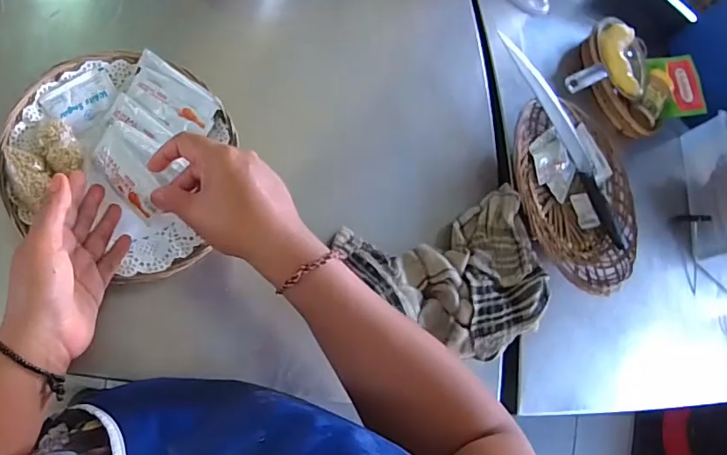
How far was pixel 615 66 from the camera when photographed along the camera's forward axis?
83.6 centimetres

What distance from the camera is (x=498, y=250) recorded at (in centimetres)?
60.2

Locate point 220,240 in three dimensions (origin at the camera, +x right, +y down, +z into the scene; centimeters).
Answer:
(-10.1, 0.9, 37.2)

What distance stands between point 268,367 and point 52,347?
0.221 m

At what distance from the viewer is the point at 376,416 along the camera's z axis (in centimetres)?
37.8

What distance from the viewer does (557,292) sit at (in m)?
0.656

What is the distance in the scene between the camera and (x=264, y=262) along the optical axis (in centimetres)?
36.7

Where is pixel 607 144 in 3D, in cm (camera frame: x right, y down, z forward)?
(37.5, -12.5, 74.6)

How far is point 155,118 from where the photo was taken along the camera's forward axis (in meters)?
0.449

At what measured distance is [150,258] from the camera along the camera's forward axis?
1.381ft

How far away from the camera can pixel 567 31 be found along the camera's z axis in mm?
899

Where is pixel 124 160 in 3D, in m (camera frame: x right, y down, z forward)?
(-0.190, -0.057, 0.404)

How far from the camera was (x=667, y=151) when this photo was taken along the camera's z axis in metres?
0.982
